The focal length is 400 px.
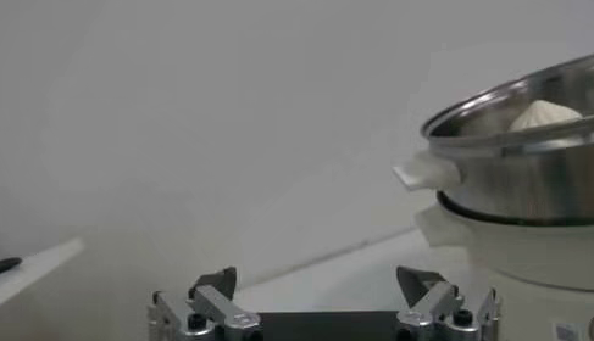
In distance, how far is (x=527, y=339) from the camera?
34.5 cm

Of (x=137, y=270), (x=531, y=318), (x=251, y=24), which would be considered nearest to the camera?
(x=531, y=318)

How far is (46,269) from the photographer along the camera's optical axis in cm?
57.5

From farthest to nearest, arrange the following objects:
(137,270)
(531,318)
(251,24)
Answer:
(137,270) → (251,24) → (531,318)

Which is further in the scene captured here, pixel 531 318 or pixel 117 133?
pixel 117 133

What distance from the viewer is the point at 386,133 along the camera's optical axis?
0.713m

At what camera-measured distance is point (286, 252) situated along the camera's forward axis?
0.757 metres

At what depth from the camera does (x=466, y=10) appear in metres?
0.668

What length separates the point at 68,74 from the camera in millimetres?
662

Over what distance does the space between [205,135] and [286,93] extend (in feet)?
0.516

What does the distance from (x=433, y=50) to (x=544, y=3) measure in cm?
19.4

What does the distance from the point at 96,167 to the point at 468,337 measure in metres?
0.695

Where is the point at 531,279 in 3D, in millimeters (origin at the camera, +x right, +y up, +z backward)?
(188, -88, -320)

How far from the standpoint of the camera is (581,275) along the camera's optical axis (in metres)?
0.286

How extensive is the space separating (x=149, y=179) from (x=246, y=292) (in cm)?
26.9

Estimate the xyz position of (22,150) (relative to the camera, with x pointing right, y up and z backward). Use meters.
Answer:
(-0.474, 0.035, -0.685)

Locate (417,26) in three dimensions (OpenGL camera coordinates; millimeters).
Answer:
(201, 241, -672)

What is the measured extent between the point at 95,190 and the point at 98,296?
0.213 m

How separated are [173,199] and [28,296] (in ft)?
1.140

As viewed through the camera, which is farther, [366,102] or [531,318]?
[366,102]

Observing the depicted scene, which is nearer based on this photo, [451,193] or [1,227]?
[451,193]

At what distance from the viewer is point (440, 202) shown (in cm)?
39.9

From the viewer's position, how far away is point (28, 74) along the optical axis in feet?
2.160
